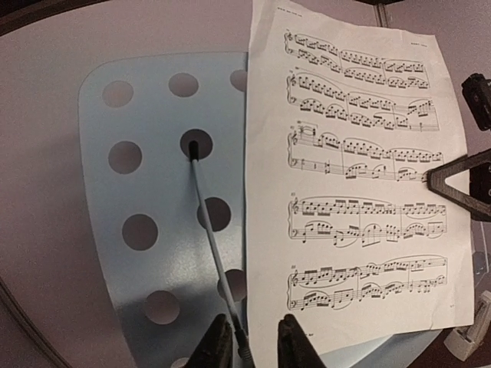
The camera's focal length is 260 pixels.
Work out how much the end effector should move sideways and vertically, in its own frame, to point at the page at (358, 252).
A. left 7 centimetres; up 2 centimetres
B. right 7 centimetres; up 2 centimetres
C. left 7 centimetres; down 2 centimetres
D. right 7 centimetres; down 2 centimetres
D. right 7 centimetres; down 2 centimetres
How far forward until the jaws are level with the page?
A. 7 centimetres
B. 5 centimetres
A. 7 centimetres
